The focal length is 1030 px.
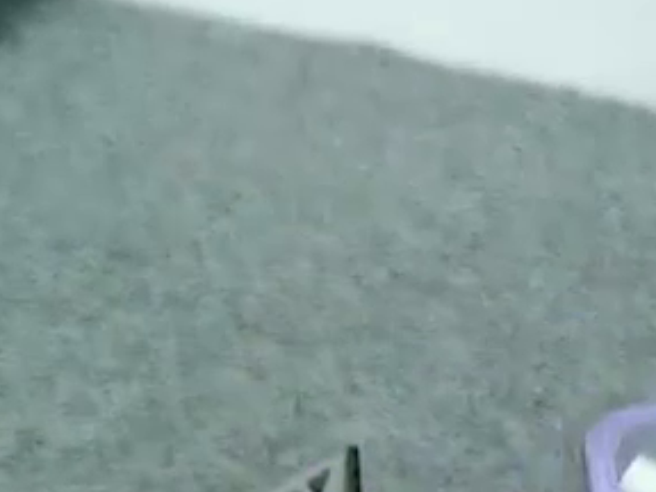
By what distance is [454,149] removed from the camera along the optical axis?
17.42 inches

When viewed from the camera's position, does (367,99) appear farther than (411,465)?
Yes

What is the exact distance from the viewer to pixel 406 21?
50.9cm

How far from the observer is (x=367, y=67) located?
47.6cm

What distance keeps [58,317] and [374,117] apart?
166 mm

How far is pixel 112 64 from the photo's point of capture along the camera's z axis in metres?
0.456

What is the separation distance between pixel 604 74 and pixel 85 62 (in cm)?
24.2

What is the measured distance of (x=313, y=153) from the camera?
0.429 metres

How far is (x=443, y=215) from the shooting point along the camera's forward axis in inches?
16.13

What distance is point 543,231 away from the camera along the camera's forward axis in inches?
16.14

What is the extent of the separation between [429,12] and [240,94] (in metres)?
0.111

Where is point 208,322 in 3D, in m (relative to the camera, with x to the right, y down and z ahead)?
(-0.041, 0.027, 0.364)

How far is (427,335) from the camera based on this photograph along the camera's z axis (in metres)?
0.366

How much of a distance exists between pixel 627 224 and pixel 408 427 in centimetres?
14.4

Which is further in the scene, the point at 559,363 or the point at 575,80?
the point at 575,80

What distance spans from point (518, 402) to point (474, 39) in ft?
0.720

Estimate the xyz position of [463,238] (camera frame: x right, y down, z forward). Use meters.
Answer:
(0.053, -0.003, 0.402)

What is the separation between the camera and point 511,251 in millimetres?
399

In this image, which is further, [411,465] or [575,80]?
[575,80]

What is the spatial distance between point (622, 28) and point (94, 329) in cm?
28.4

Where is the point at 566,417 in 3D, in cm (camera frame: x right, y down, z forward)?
(8.2, 6.0, 34.9)
